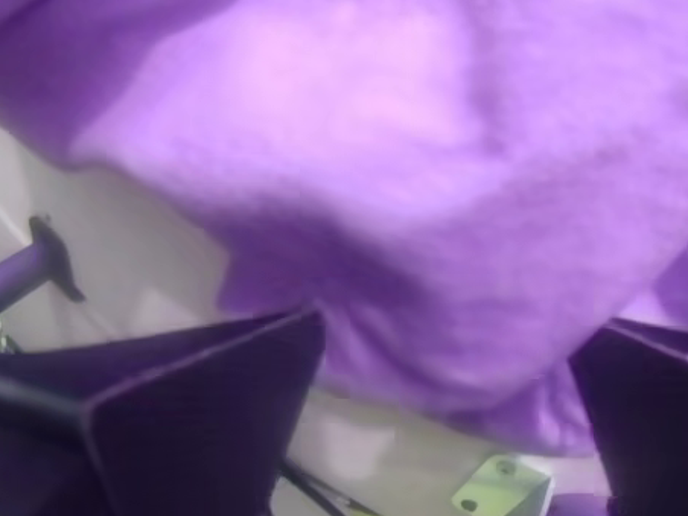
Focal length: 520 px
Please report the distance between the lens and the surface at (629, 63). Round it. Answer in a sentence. The surface at (629, 63) lies at roughly 6 cm from the camera.
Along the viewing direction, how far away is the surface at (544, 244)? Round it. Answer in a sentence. The camera is separated from the surface at (544, 244) by 7 cm.
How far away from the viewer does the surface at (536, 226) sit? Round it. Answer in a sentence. Along the camera's viewing axis, the surface at (536, 226) is 7 cm out.
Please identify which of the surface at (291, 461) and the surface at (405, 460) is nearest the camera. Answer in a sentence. Between the surface at (405, 460) and the surface at (291, 461), the nearer to the camera turns out to be the surface at (405, 460).
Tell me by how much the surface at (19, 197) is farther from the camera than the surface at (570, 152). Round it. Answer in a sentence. From the camera, the surface at (19, 197) is more distant than the surface at (570, 152) by 27 cm.
